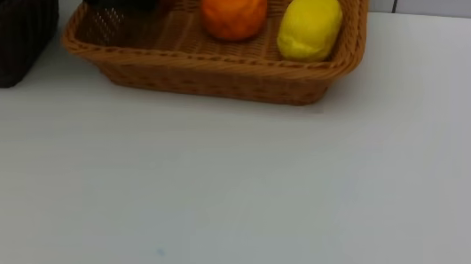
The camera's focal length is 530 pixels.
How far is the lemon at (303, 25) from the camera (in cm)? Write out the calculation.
Actual size ≈ 5.6 cm
Edges: (282, 20), (337, 34)
Size in the image = √((337 − 282)² + (34 − 20)²) = 57 px
Depth = focal length × actual size ÷ size in the image = 530 × 5.6 ÷ 57 = 52.1 cm
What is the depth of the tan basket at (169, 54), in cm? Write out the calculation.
Actual size ≈ 29.6 cm
Edges: (70, 20), (364, 36)
Size in the image = √((364 − 70)² + (36 − 20)²) = 294 px
Depth = focal length × actual size ÷ size in the image = 530 × 29.6 ÷ 294 = 53.4 cm
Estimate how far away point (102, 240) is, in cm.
45.6
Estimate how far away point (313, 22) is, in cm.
52.5
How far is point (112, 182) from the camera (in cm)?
50.0
